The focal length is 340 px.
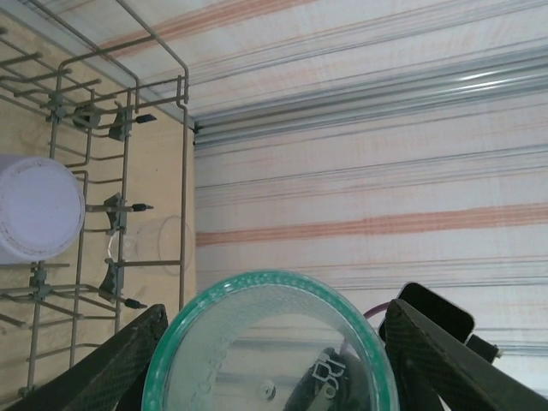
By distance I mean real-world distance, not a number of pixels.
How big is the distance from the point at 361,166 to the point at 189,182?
0.350 metres

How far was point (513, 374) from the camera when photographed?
0.558 m

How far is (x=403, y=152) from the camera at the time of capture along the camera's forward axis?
65.1 cm

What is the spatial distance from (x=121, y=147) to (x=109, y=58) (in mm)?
136

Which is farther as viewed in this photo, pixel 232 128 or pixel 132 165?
pixel 232 128

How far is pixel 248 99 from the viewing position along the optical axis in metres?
0.683

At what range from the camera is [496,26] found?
1.613ft

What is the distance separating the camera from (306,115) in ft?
2.304

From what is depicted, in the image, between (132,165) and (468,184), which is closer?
(132,165)

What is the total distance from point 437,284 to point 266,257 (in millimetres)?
333

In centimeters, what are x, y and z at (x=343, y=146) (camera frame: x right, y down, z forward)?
(15.0, -11.6, 68.6)

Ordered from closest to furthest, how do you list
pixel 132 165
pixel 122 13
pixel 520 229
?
pixel 122 13, pixel 132 165, pixel 520 229

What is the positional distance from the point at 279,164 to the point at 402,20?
1.155 ft

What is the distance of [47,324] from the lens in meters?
0.350

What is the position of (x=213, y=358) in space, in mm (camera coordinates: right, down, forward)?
(-15, 42, 90)

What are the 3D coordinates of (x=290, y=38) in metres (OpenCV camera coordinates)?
(0.030, -0.247, 0.499)

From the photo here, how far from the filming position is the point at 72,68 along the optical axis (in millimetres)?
429

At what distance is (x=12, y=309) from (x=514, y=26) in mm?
744

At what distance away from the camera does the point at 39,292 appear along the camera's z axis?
12.44 inches

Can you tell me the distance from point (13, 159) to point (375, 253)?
59.2cm

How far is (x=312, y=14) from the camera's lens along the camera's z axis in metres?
0.452

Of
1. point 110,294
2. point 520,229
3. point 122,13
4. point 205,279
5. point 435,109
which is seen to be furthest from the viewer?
point 205,279

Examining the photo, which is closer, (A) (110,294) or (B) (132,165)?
(A) (110,294)
